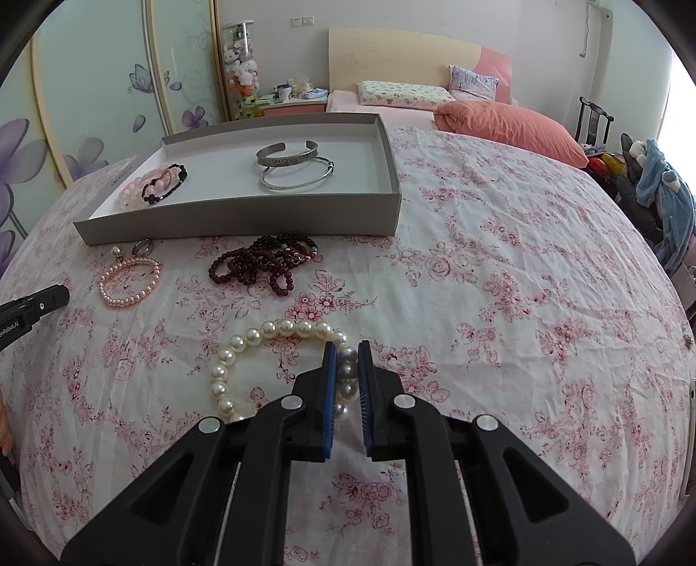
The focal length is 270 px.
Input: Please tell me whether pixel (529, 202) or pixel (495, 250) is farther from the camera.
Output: It would be pixel (529, 202).
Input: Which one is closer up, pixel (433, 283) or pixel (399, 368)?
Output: pixel (399, 368)
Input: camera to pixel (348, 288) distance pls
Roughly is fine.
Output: Approximately 156 mm.
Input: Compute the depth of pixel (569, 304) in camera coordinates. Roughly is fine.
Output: Roughly 146 mm from the viewpoint.
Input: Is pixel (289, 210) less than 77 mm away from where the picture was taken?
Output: nope
